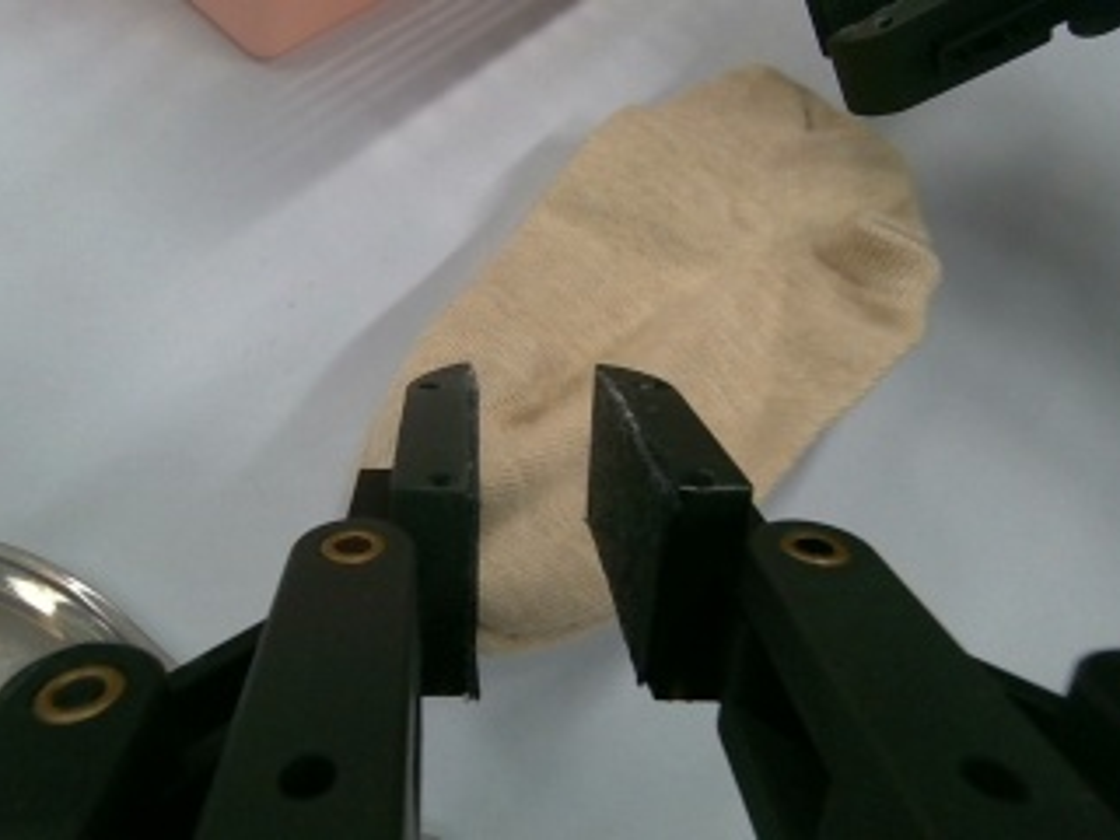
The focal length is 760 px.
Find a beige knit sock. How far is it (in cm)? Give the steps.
Position in the image: (719, 264)
Edges: (520, 231), (772, 483)
Apparent span = sqrt((772 - 520)^2 + (483 - 231)^2) = 356 px
Real span: about 7.7 cm
Distance = focal length * real span / apparent span = 760 * 7.7 / 356 = 16.4 cm
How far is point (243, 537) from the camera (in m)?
0.137
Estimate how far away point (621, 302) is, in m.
0.169
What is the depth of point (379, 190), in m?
0.175
